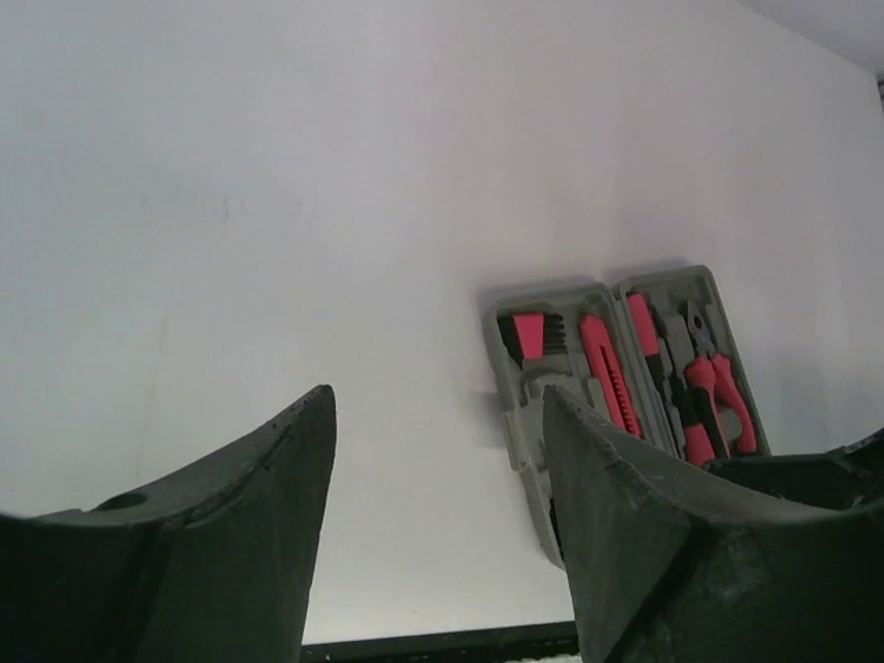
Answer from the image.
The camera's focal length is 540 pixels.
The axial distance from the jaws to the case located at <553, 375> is 6.1 inches.
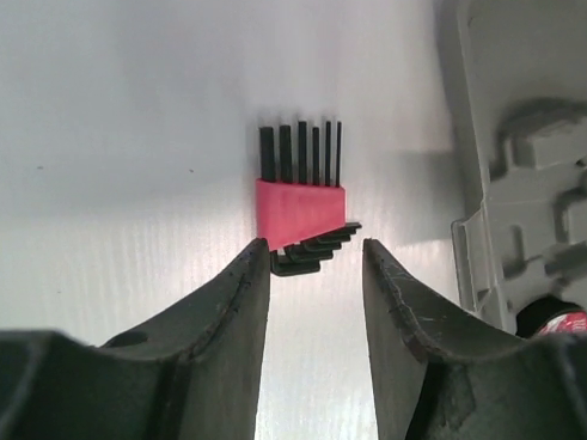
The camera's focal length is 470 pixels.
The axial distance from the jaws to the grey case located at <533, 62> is 3.2 inches.
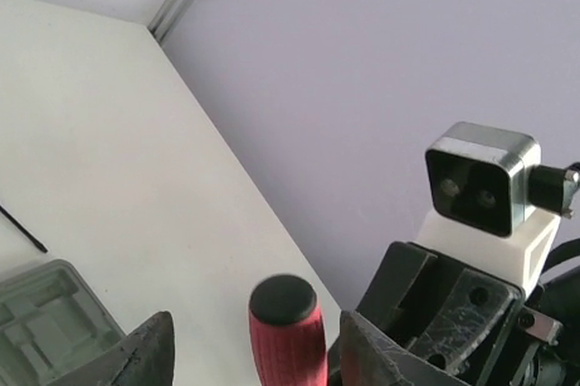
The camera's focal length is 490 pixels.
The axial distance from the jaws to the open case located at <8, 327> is 5.9 inches.
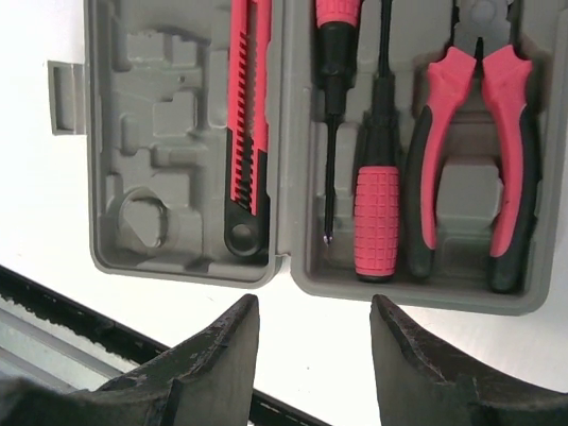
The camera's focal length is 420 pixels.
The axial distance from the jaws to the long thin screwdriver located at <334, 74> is 4.5 inches.
